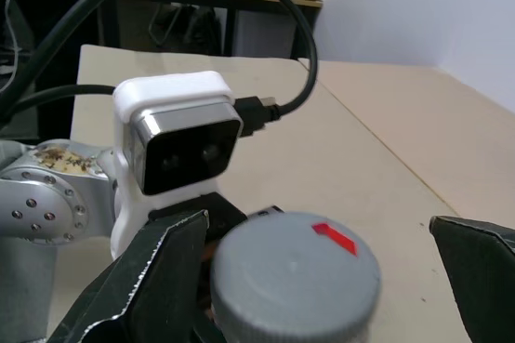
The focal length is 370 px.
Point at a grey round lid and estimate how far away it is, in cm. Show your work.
Location: (296, 276)
Endpoints: (211, 283), (379, 283)
Apparent size = 379 - 211 = 168 px
Physical size ≈ 4.5 cm
Depth = focal length * physical size / apparent size = 370 * 4.5 / 168 = 9.9 cm
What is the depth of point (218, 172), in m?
0.166
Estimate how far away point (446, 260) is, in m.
0.095
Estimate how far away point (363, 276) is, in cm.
9.9
